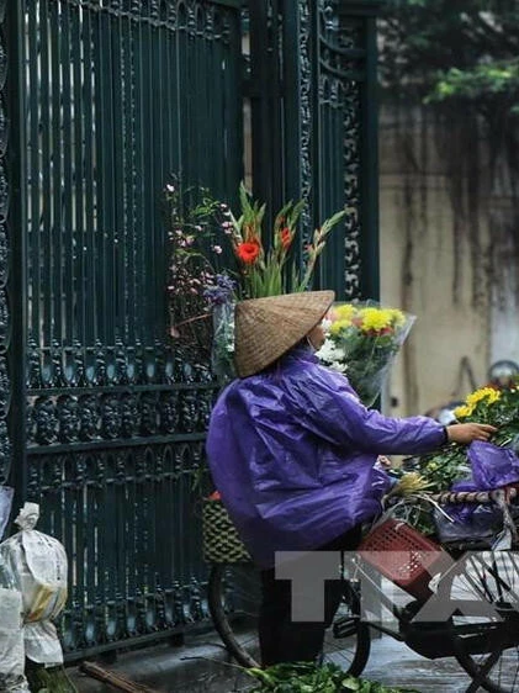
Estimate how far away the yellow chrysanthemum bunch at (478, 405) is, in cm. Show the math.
Edges: (458, 418), (495, 388)
Actual size ~ 17.6 cm
Apparent size = sqrt((495 - 458)**2 + (418 - 388)**2) = 48 px
Focal length ~ 4150 px
Distance = focal length * actual size / apparent size = 4150 * 17.6 / 48 = 1521.7 cm
